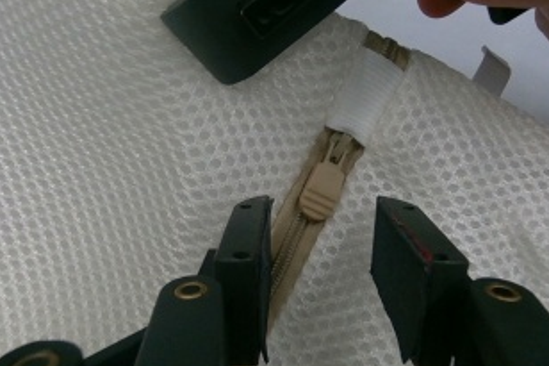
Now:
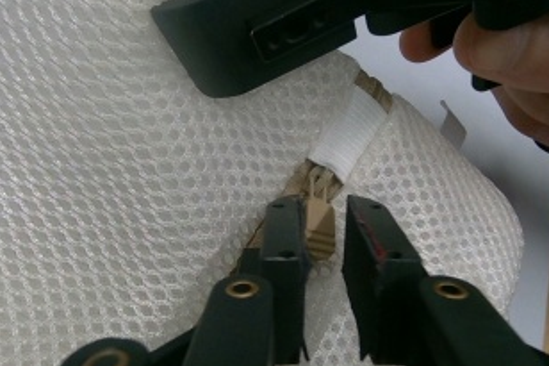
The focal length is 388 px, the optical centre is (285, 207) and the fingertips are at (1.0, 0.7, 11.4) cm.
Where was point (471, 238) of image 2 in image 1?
[510, 185]
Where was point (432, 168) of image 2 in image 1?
[457, 118]
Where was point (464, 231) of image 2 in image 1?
[500, 179]
